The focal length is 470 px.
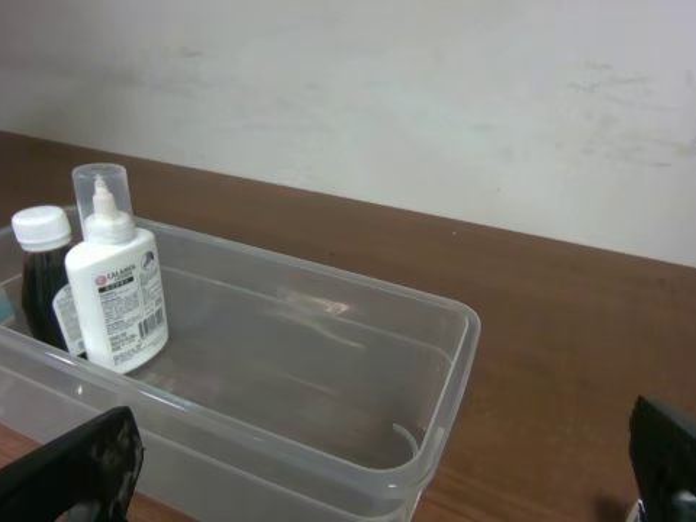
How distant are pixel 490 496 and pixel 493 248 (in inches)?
13.55

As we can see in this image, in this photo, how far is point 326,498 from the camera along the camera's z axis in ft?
0.621

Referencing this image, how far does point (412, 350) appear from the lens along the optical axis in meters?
0.292

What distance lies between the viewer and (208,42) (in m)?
0.666

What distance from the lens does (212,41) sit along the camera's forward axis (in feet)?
2.173

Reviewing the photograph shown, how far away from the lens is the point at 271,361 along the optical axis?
35.3cm

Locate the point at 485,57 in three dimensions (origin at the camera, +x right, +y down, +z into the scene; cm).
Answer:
(15.8, -23.4, 53.1)

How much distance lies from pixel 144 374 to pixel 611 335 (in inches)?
15.65

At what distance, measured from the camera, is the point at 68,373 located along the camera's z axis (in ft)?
0.743

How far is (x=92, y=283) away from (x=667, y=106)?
21.99 inches

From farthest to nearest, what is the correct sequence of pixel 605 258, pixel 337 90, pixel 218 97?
pixel 218 97 → pixel 337 90 → pixel 605 258

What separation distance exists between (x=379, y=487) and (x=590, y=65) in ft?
1.644

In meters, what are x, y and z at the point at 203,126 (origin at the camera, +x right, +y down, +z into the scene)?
(-0.223, -0.208, 0.736)

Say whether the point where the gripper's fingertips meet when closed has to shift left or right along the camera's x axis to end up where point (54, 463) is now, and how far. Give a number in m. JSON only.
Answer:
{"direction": "left", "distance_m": 0.046}

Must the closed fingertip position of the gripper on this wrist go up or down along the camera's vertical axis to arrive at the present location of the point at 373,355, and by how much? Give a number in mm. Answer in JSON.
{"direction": "down", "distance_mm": 28}

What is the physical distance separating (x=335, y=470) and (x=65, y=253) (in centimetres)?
24.9

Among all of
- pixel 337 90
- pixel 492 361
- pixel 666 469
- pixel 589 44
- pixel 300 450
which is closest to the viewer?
pixel 666 469

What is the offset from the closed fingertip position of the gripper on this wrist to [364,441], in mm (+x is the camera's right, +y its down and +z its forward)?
(8, 82, 209)

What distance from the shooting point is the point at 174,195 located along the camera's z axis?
0.676 meters

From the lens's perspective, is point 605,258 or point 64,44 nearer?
point 605,258

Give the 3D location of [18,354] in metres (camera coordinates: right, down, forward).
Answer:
(-0.165, 0.047, 0.241)

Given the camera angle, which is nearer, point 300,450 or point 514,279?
point 300,450

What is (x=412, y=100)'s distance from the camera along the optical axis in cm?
58.8

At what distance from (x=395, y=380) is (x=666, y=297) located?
0.353m

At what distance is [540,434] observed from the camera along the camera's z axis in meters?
0.318

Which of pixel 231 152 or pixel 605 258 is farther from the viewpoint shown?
pixel 231 152

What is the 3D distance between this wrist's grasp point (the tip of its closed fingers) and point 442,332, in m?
0.188
